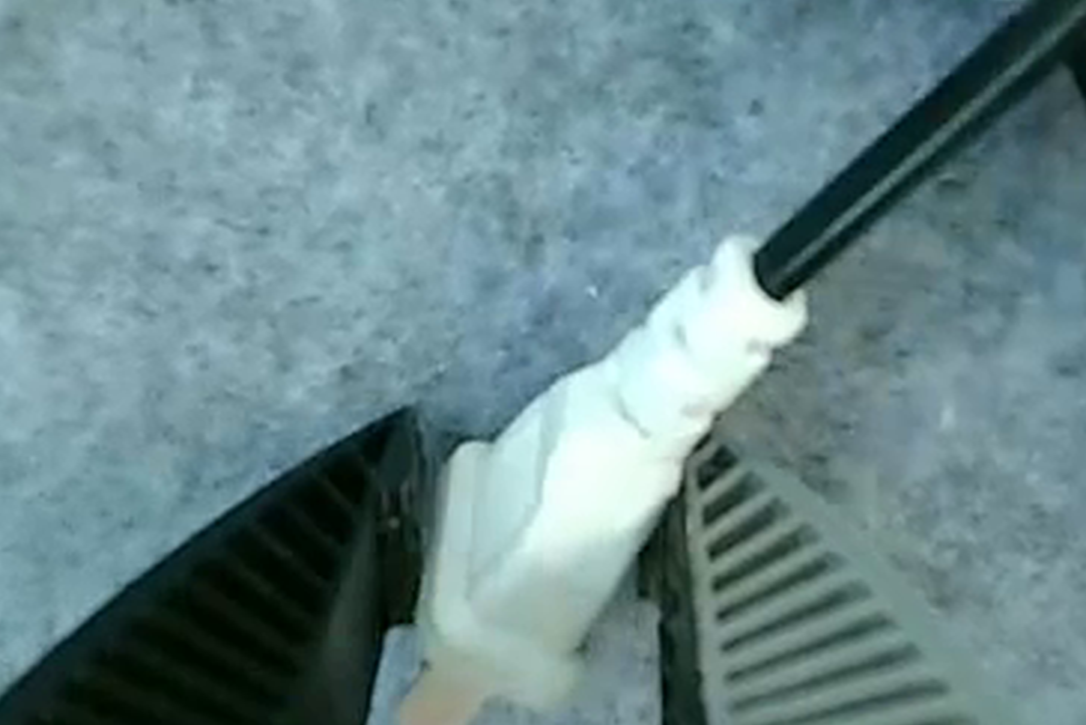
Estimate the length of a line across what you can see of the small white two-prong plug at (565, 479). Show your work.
Real size ≈ 1.5 cm
Opposite edges: (499, 436), (649, 534)
Apparent size = √((649 - 499)² + (534 - 436)²) = 179 px
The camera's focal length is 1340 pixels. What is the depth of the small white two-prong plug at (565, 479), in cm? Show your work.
Depth = focal length × real size / apparent size = 1340 × 1.5 / 179 = 11.2 cm
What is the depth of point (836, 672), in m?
0.091
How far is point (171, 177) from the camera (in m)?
0.112
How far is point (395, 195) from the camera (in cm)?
11.2
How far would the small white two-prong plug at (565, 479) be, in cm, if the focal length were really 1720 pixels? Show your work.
Depth = focal length × real size / apparent size = 1720 × 1.5 / 179 = 14.4 cm
